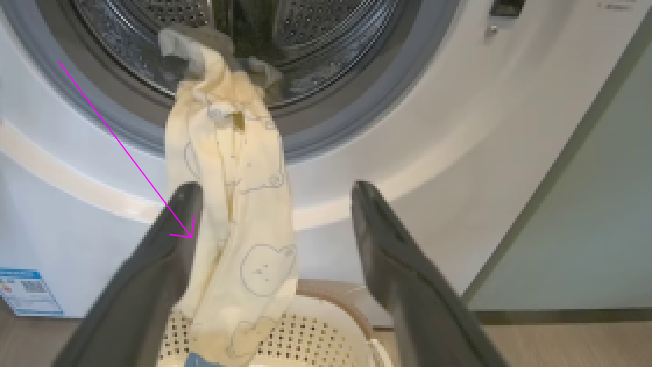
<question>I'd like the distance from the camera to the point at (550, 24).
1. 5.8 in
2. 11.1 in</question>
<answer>2</answer>
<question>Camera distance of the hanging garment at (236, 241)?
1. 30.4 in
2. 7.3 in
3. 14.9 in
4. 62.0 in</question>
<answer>3</answer>
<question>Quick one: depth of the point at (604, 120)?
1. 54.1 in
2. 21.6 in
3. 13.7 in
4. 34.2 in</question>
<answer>3</answer>
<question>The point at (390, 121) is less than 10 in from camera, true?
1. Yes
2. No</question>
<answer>2</answer>
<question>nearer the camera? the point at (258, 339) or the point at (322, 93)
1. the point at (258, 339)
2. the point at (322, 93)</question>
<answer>2</answer>
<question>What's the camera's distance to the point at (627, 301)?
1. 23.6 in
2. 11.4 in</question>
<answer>1</answer>
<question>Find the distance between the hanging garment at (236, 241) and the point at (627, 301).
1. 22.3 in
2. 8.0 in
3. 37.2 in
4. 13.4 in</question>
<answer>1</answer>
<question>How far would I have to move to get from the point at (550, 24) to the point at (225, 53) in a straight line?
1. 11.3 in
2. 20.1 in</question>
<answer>1</answer>
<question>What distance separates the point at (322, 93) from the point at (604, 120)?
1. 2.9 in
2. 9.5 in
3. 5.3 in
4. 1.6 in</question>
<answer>2</answer>
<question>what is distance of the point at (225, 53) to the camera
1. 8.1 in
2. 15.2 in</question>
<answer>2</answer>
